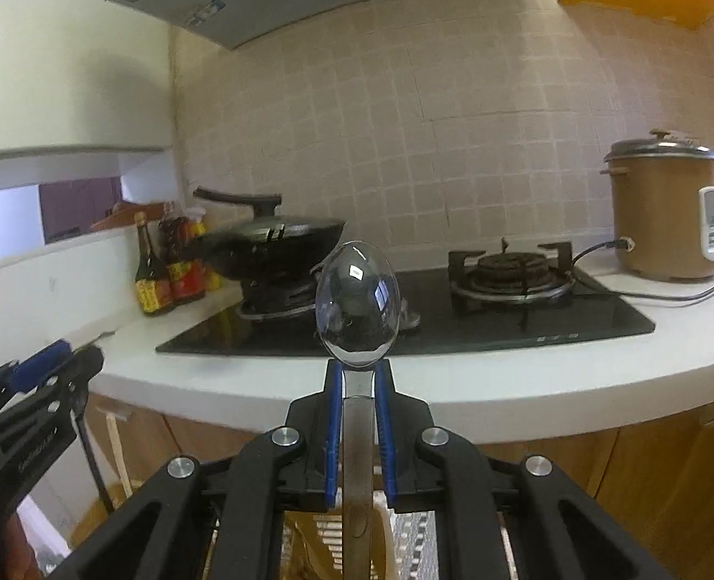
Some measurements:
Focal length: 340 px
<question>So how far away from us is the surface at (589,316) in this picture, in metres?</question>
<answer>0.346</answer>
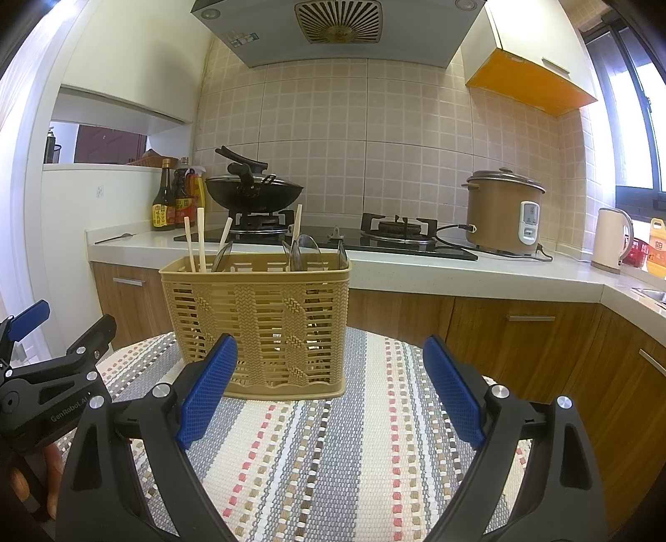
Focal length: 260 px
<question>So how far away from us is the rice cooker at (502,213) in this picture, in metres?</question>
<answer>0.609</answer>
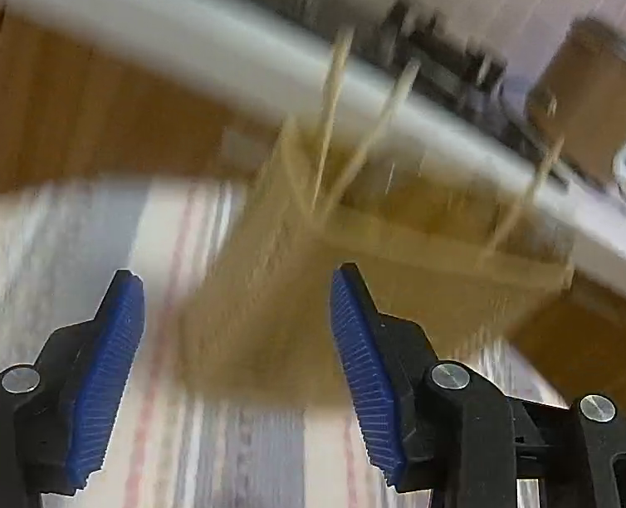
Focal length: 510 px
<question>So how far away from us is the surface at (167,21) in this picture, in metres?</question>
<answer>0.352</answer>
